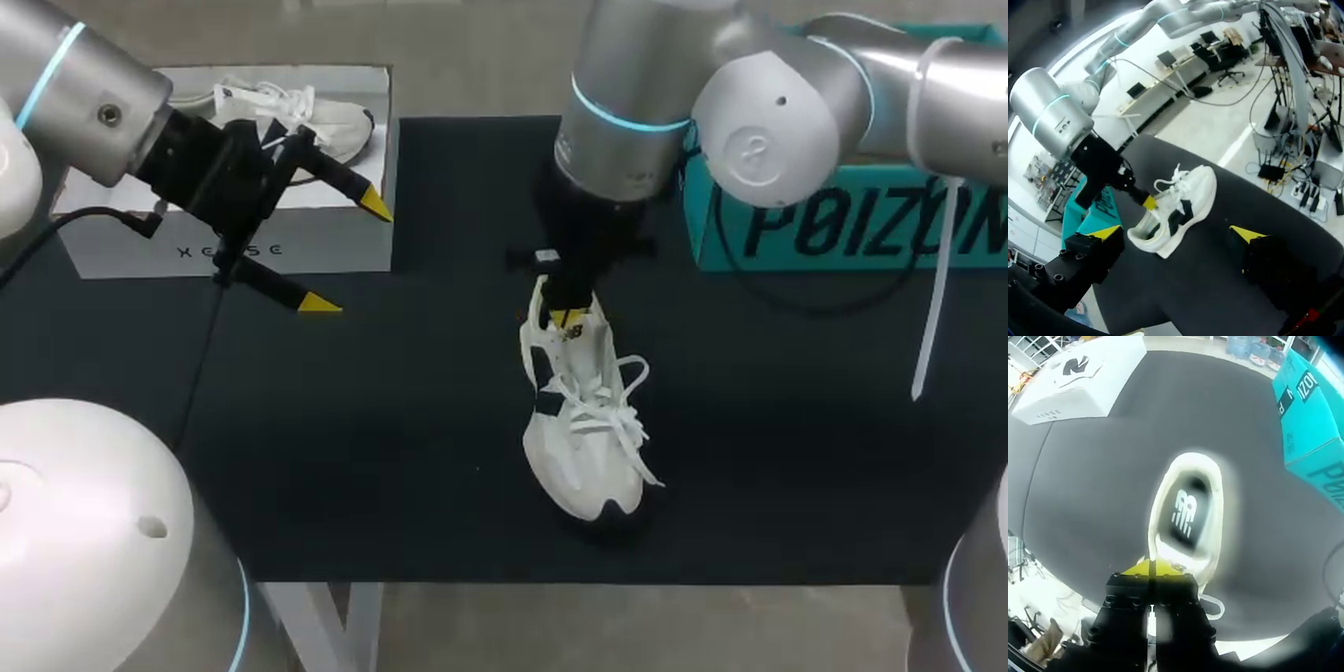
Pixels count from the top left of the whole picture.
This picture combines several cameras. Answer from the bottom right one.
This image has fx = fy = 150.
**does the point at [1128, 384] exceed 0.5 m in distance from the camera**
no

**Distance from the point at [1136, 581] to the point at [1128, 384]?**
0.38 m

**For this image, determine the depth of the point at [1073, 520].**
0.24 m

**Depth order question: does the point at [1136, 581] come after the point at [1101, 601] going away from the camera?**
no

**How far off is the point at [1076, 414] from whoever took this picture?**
0.24 m

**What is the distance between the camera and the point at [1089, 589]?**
0.23 m

